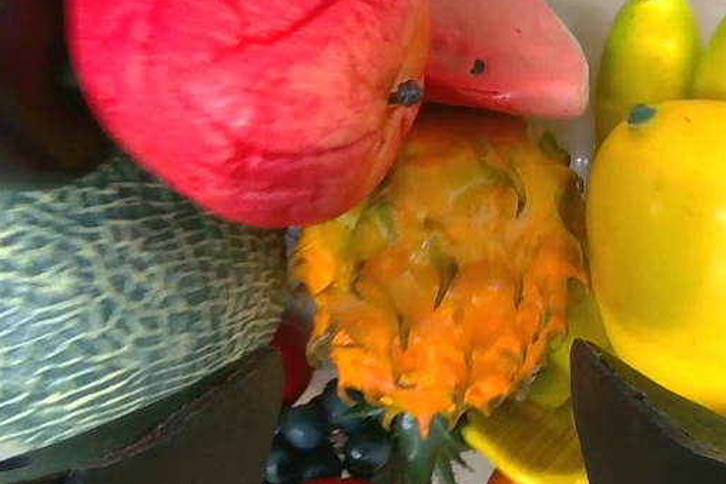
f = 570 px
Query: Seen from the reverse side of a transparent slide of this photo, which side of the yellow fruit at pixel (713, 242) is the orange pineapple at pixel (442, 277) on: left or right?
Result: right
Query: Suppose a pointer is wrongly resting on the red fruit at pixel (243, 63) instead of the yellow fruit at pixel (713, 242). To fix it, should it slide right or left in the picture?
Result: right
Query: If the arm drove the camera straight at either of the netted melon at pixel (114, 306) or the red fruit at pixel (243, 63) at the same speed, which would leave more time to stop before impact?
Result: the netted melon
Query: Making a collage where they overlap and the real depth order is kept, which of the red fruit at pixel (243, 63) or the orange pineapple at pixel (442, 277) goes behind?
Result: the orange pineapple
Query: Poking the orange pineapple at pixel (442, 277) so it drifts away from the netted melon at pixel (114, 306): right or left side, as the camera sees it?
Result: left
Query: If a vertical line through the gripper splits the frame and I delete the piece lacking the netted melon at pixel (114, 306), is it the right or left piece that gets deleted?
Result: right
